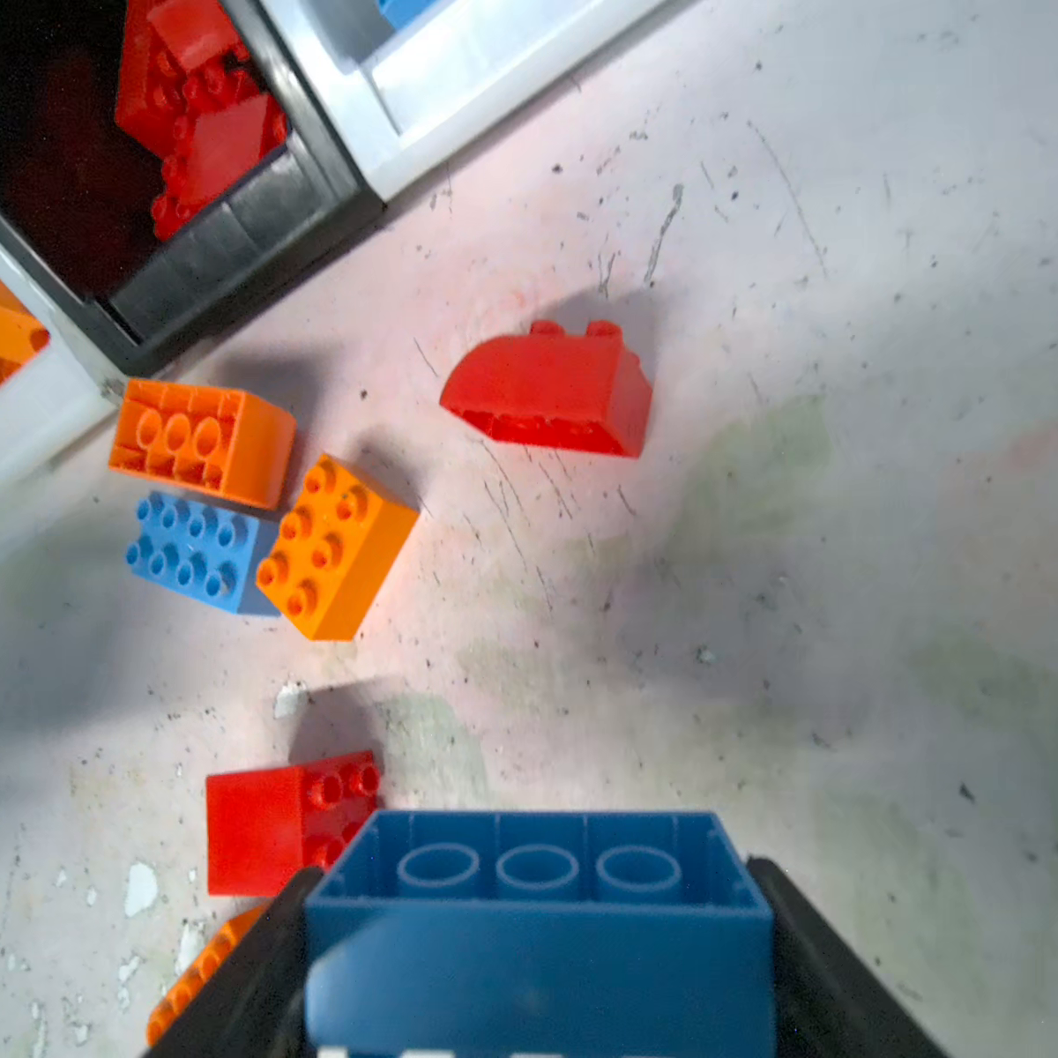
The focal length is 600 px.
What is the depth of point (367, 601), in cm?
20.0
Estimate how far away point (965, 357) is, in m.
0.137
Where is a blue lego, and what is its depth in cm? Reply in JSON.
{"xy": [575, 935], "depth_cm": 6.9}
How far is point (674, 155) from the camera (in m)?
0.176
